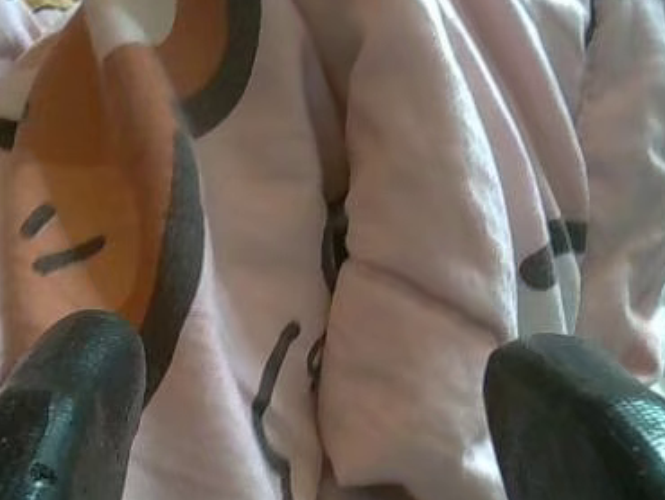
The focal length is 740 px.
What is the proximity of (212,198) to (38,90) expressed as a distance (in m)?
0.053

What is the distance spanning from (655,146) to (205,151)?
0.473 feet

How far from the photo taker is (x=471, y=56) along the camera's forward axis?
0.195 m

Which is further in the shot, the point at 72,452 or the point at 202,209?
the point at 202,209

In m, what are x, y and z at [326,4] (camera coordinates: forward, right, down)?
(0.177, -0.002, -0.058)

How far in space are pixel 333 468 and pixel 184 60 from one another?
102 mm

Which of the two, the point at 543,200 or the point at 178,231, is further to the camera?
the point at 543,200

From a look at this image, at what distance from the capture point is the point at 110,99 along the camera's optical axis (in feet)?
0.537

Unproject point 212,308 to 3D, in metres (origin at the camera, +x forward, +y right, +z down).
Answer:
(0.148, -0.025, 0.012)

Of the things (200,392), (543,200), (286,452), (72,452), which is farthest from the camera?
(543,200)

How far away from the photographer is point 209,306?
0.148 meters

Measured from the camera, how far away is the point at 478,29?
207 mm

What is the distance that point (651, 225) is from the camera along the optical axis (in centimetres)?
23.4

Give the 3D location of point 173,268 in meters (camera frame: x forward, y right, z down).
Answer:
(0.147, -0.033, 0.004)

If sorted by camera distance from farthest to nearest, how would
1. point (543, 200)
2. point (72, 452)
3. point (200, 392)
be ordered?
point (543, 200) → point (200, 392) → point (72, 452)

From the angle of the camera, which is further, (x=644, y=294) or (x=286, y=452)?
(x=644, y=294)

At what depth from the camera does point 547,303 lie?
204 mm

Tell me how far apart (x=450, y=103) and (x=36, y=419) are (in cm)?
13.3

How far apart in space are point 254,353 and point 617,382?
9.1 centimetres

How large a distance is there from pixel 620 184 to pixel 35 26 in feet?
0.664

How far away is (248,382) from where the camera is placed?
0.153m

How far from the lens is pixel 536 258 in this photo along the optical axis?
0.203 m

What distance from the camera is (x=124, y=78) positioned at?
0.164 metres
